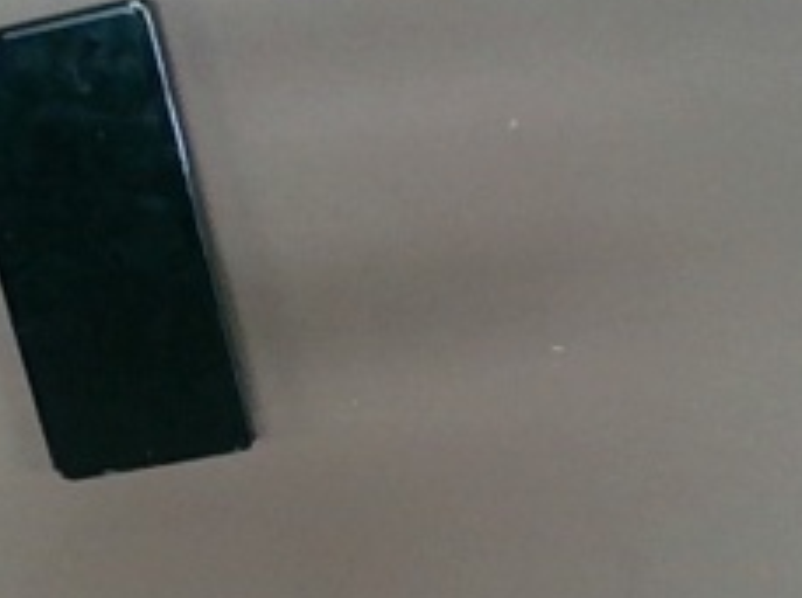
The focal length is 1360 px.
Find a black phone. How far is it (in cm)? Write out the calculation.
Location: (68, 117)
Endpoints: (40, 21), (151, 462)
Size in pixels = √((151 − 40)² + (462 − 21)²) = 455 px
Actual size ≈ 15.5 cm
Distance = focal length × actual size / size in pixels = 1360 × 15.5 / 455 = 46.3 cm
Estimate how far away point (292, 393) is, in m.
0.476
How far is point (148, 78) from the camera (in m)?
0.434
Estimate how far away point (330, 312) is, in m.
0.467
